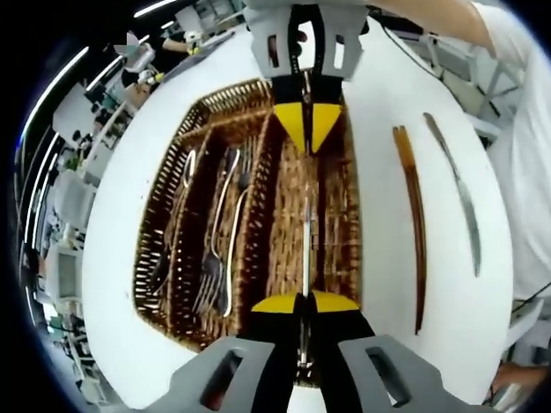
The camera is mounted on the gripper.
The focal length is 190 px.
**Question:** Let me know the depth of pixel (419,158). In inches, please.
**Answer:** 6.2

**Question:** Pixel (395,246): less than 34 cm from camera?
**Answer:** Yep.

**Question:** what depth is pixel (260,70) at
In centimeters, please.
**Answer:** 10.1

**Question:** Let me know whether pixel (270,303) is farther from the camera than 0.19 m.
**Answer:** Nope.

